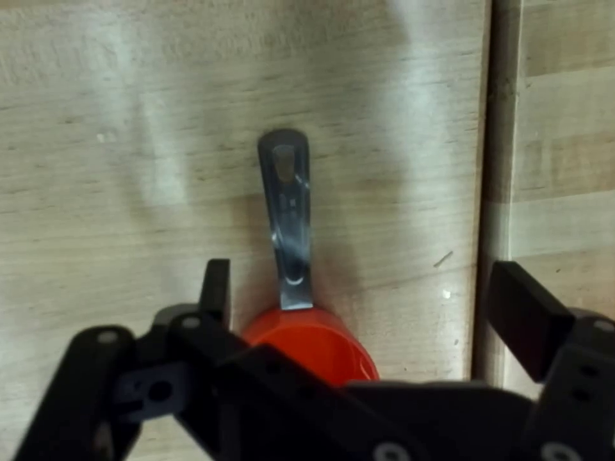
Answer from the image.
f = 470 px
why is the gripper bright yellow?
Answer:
it's not yellow, the gripper is black.
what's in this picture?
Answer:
a black robot gripper is over a light wooden surface, with a red cup-like object that has a dark metal handle between its fingers.
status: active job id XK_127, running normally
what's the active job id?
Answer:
XK_127
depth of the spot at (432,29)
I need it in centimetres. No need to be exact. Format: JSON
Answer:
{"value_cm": 18}
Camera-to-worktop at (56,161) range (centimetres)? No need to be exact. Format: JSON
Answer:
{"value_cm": 18}
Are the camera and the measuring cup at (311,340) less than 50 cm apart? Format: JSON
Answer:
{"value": true}
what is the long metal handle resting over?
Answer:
it's over the light wooden surface.
